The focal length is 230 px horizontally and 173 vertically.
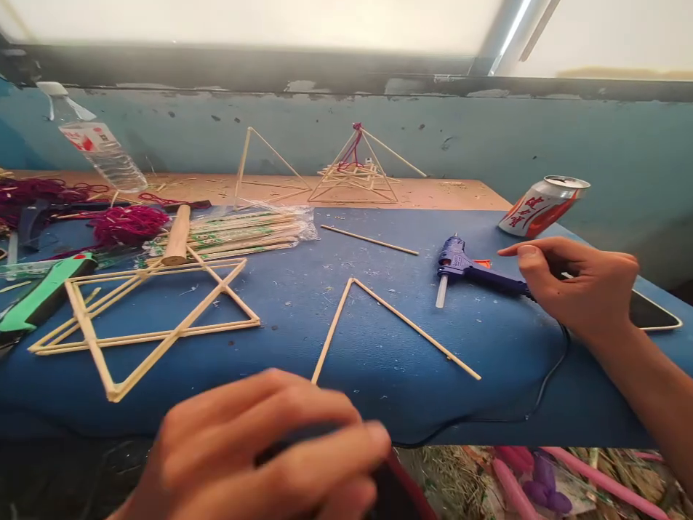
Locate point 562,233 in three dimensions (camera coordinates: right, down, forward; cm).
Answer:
(38.8, -6.4, 44.1)

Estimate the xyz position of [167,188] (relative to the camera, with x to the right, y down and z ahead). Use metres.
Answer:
(-0.404, -0.214, 0.495)

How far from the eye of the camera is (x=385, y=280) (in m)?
0.307

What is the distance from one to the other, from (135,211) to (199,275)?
0.565 ft

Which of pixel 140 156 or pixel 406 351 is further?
pixel 140 156

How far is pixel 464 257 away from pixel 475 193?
1.163 ft

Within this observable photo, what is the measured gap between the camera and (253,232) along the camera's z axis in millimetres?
349

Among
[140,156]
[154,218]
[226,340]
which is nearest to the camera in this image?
[226,340]

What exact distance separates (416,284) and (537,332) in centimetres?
13.4

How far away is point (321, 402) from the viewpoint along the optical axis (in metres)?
0.101

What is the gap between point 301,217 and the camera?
38.3cm

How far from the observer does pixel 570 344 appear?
239 millimetres

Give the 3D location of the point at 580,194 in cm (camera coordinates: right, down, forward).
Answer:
(31.8, -11.8, 33.6)

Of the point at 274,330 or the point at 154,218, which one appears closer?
the point at 274,330

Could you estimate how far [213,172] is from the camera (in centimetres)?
60.7

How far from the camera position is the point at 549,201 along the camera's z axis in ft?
1.144

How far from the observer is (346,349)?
22.3 centimetres

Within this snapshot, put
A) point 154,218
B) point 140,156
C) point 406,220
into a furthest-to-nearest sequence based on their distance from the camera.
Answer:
point 140,156, point 406,220, point 154,218

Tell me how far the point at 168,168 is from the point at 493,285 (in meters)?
0.815

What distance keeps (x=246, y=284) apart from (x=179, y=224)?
17.1 cm

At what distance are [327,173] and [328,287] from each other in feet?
1.085

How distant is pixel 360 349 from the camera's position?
22.4 centimetres
